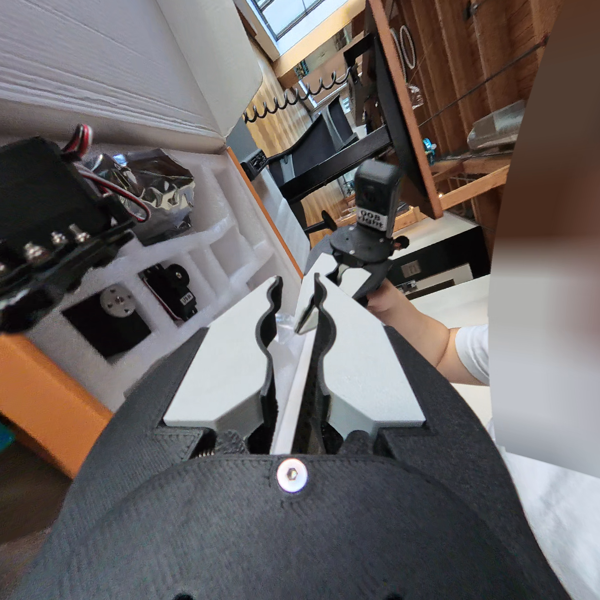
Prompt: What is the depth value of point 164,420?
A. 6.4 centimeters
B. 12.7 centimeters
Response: A

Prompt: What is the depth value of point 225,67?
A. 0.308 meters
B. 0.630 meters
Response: A

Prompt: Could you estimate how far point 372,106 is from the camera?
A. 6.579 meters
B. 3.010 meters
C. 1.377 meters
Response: C

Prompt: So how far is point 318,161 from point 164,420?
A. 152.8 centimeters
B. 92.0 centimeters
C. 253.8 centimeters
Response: A

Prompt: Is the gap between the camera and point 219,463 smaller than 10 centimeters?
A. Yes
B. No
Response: A

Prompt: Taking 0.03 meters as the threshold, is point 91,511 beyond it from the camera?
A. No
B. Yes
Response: B

